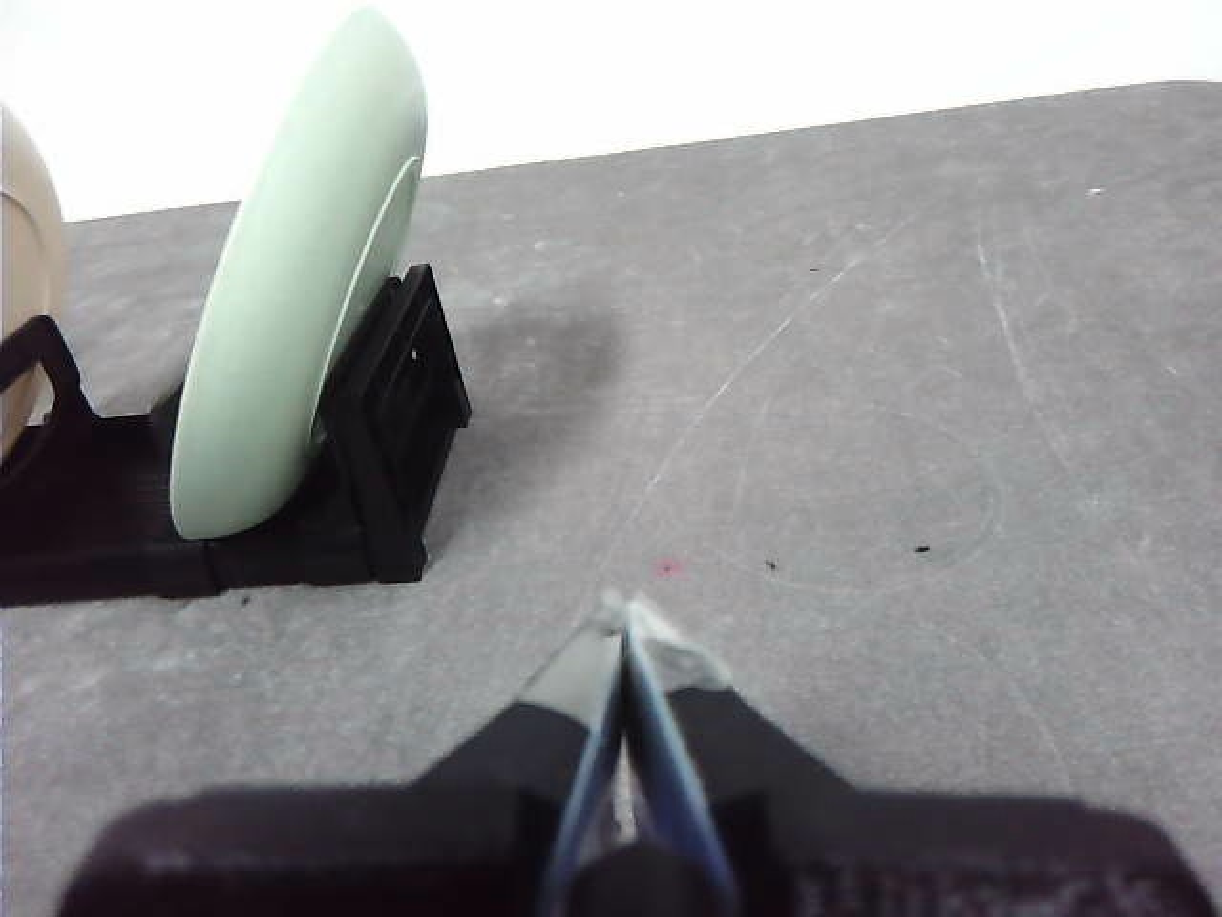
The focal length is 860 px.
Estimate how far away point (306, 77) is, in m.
0.24
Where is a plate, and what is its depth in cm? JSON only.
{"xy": [319, 224], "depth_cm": 23.6}
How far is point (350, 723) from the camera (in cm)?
27.1
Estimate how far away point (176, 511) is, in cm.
26.7
